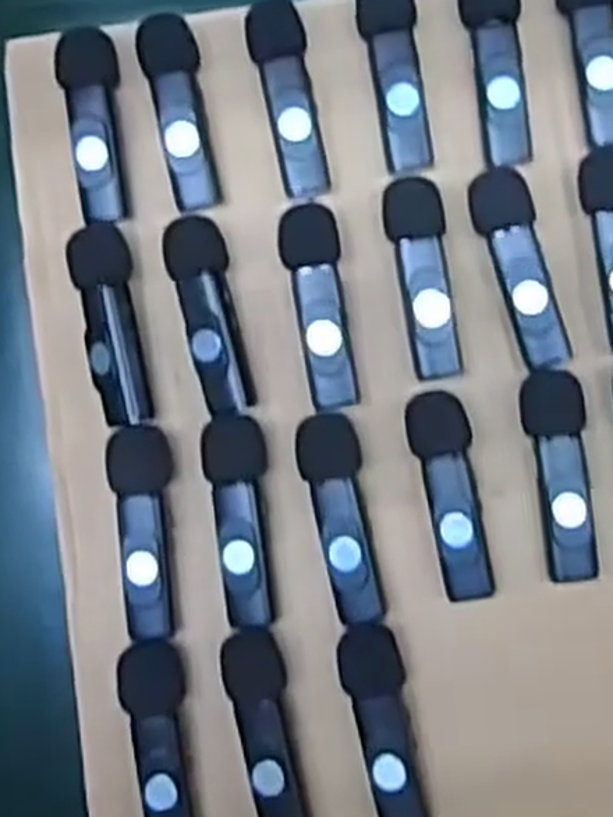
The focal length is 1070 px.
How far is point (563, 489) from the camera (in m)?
0.33
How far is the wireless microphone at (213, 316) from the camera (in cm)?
34.6
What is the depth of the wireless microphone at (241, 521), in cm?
34.1
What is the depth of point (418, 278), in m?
0.34
